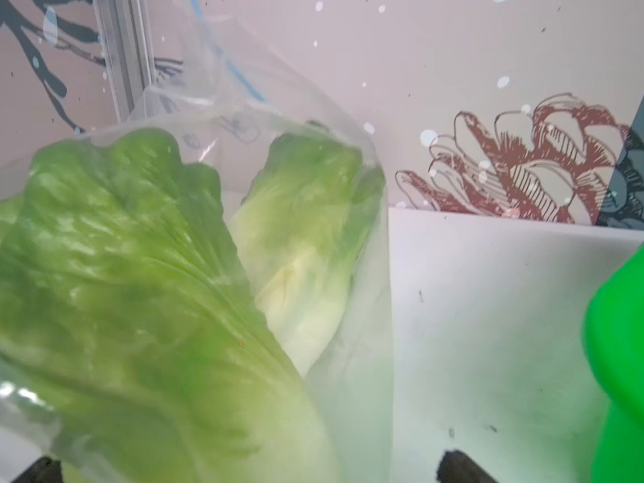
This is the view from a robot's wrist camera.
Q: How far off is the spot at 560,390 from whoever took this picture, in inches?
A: 10.5 inches
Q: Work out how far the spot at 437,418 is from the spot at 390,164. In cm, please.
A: 31.6 centimeters
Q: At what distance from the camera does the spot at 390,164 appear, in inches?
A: 19.4 inches
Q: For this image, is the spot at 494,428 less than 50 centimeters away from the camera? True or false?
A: true
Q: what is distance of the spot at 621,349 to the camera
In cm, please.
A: 16.4 centimeters
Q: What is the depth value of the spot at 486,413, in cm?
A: 24.5 centimeters
